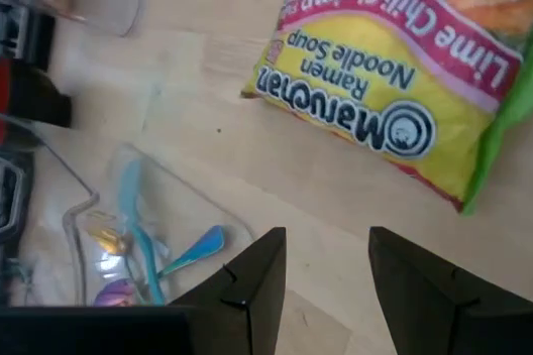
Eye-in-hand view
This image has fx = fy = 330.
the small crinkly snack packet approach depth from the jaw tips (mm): 31
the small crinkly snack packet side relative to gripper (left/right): right
